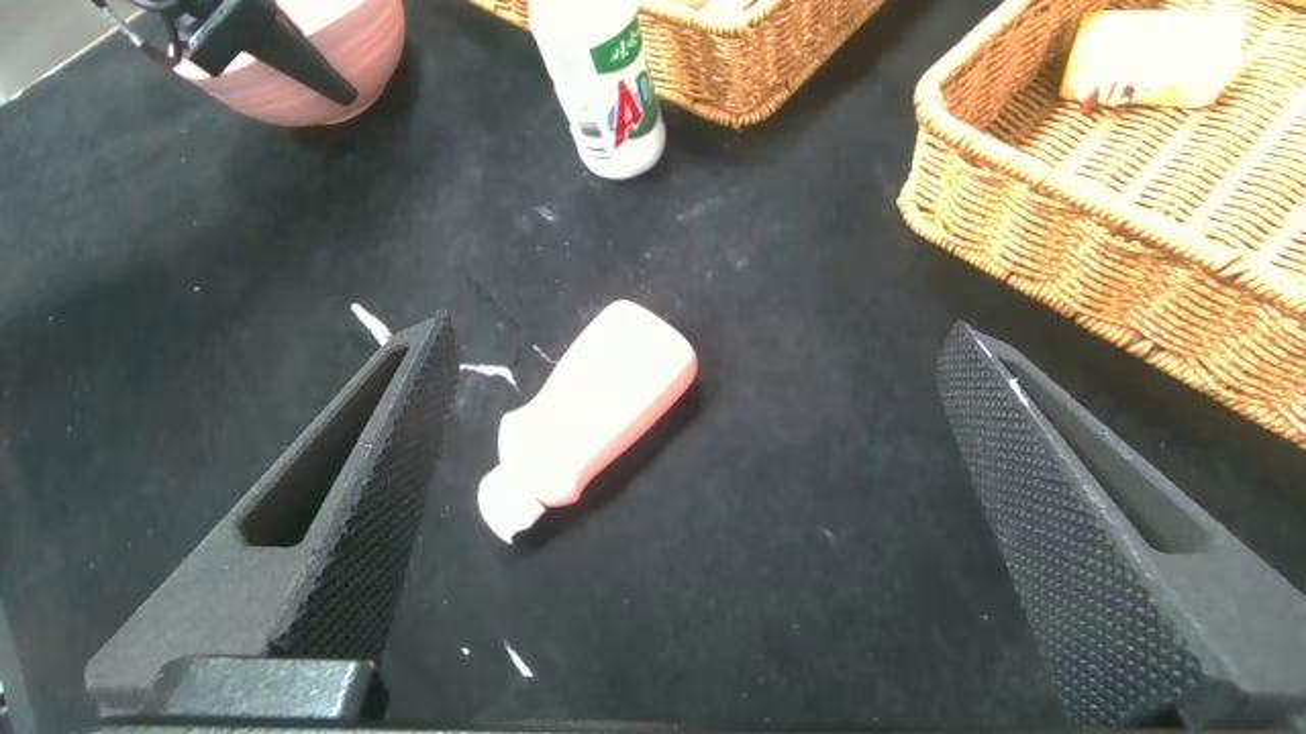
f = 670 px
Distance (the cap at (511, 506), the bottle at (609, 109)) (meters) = 0.204
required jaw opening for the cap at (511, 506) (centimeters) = 2.5
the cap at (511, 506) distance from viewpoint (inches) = 11.2
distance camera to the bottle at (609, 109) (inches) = 13.3
